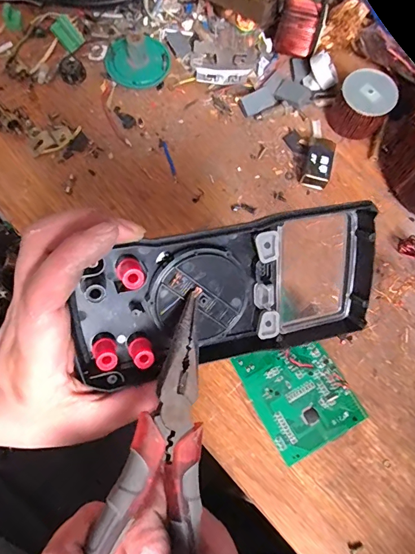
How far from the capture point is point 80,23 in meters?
0.435

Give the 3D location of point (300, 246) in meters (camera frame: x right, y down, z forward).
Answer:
(0.087, -0.029, 0.373)

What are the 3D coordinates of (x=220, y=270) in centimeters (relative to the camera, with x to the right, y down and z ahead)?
(0.7, -0.4, 21.8)

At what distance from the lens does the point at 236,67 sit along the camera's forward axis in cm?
42.1

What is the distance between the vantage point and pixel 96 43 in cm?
43.6

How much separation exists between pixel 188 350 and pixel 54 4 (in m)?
0.450

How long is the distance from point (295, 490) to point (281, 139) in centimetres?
32.0

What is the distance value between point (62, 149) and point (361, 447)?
0.383 metres

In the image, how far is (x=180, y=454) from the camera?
0.177 metres

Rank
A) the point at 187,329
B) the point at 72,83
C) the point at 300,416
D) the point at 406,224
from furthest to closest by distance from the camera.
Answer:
the point at 72,83 → the point at 406,224 → the point at 300,416 → the point at 187,329

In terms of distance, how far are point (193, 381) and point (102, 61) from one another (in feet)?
1.277

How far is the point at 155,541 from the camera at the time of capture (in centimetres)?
16.2

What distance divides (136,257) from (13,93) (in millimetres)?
323

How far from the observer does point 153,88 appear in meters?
0.421

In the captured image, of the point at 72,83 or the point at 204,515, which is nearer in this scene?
the point at 204,515

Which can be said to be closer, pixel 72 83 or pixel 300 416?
pixel 300 416

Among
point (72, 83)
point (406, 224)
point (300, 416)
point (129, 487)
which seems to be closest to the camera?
point (129, 487)

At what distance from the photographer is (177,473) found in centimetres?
17.5

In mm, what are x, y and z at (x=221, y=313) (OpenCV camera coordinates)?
(8, 21, 227)

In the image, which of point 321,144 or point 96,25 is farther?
point 96,25

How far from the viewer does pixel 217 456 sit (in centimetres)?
31.3

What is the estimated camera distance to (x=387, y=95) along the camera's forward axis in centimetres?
37.2

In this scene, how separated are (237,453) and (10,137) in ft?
1.199
